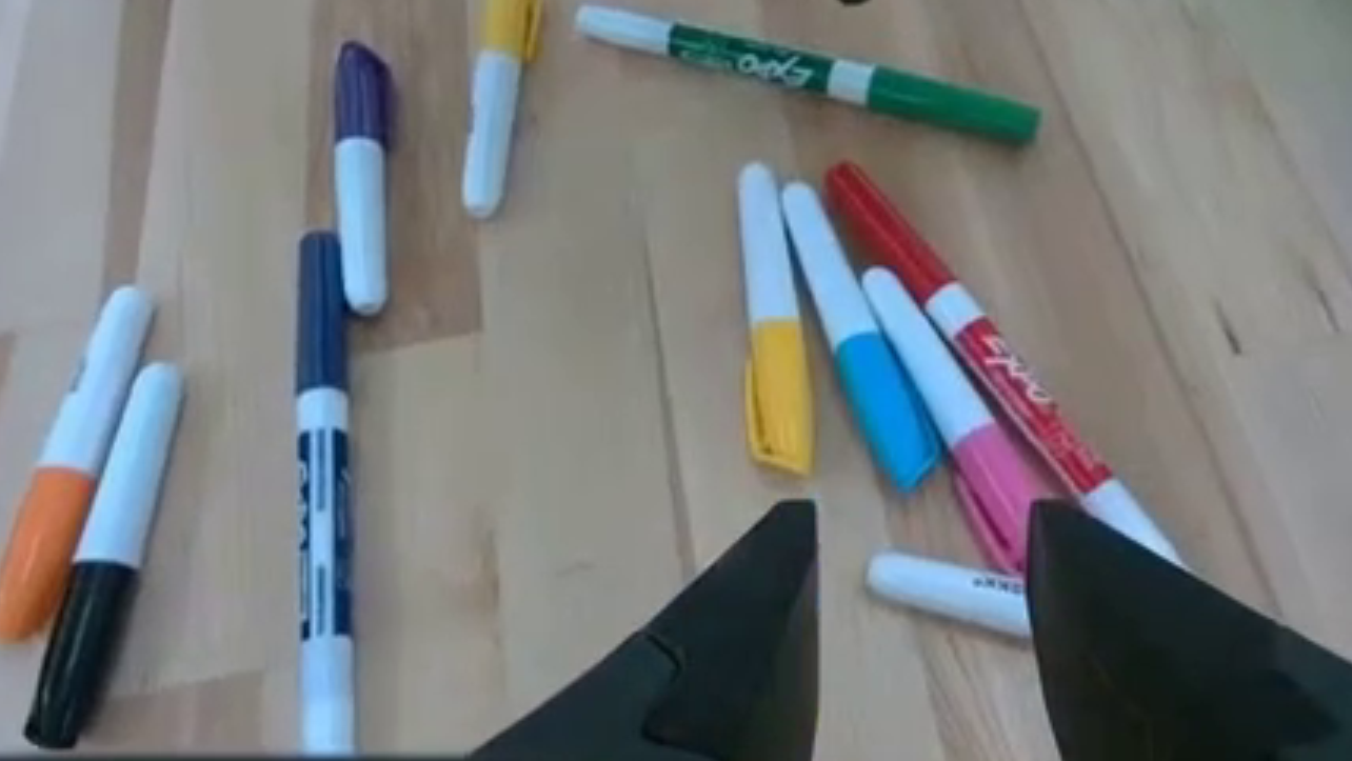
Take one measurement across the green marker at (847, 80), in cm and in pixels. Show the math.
Physical size ≈ 13.6 cm
Edge pixels: (578, 13), (1037, 128)
Size in the image = √((1037 - 578)² + (128 - 13)²) = 473 px
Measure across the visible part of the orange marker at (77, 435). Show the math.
Physical size ≈ 8.6 cm
Edge pixels: (11, 640), (125, 289)
Size in the image = √((125 - 11)² + (640 - 289)²) = 369 px
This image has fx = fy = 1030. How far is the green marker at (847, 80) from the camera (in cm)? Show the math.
Distance from the camera = focal length · physical size / size in the image = 1030 · 13.6 / 473 = 29.6 cm
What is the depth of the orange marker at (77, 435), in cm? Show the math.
Distance from the camera = focal length · physical size / size in the image = 1030 · 8.6 / 369 = 24.0 cm
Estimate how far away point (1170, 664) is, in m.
0.07
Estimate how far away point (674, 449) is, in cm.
24.1
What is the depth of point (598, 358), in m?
0.25
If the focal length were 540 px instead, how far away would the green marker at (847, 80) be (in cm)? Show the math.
Distance from the camera = focal length · physical size / size in the image = 540 · 13.6 / 473 = 15.5 cm
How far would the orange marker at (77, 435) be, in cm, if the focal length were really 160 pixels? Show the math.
Distance from the camera = focal length · physical size / size in the image = 160 · 8.6 / 369 = 3.7 cm
